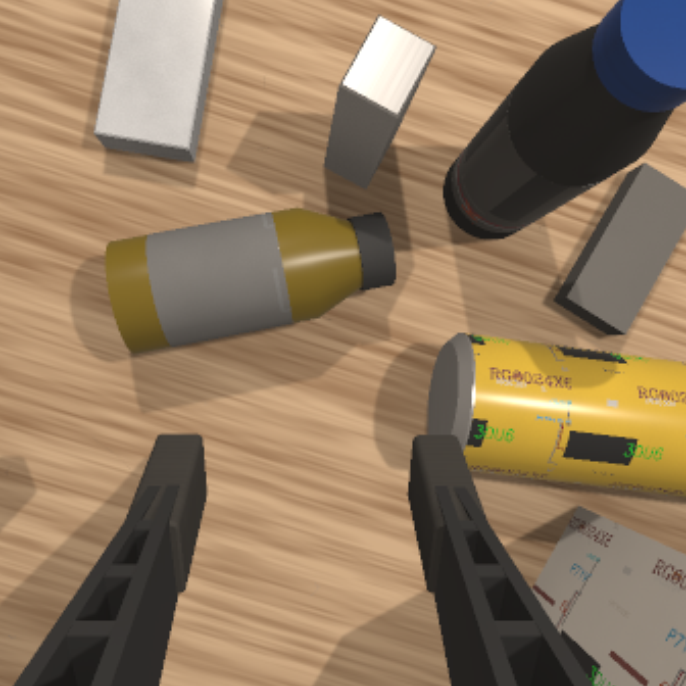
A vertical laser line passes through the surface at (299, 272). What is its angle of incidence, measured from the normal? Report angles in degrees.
16 degrees
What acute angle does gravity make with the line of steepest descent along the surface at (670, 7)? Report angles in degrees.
90 degrees
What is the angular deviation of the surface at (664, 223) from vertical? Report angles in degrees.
90 degrees
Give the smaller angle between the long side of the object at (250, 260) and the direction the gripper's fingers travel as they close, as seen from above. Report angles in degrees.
12 degrees
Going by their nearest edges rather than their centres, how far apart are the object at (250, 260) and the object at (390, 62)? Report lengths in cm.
1.6 cm
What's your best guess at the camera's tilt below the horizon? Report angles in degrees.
84 degrees
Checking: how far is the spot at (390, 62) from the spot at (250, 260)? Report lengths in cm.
8.2 cm
